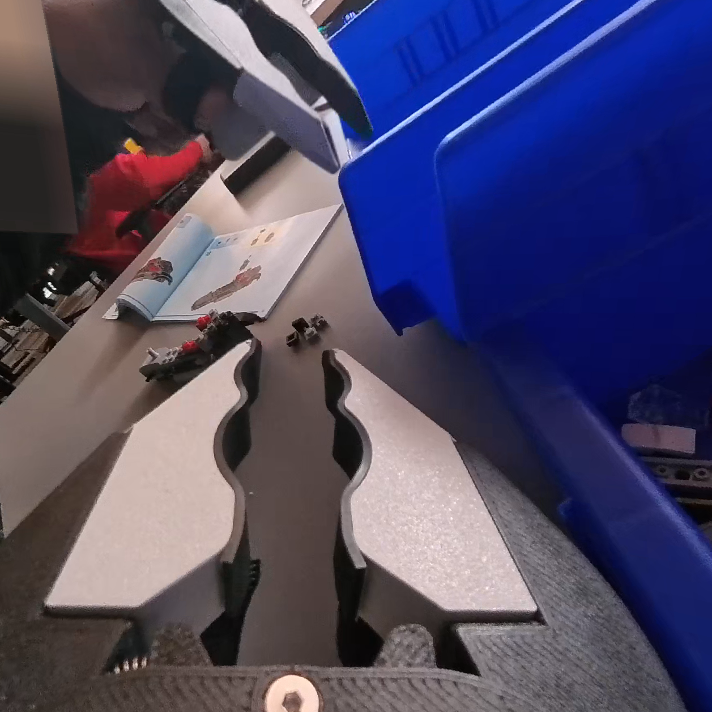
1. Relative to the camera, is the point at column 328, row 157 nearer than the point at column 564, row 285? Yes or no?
No.
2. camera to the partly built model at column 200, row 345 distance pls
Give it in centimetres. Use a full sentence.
The estimated depth of the partly built model at column 200, row 345 from the camera is 29.7 cm.
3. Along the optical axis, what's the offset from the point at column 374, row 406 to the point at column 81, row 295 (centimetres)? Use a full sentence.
Compared with the point at column 374, row 406, the point at column 81, row 295 is farther from the lens by 363.2 cm.
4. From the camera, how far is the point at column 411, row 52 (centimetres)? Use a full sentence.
Seen from the camera, the point at column 411, row 52 lies at a depth of 30.3 cm.
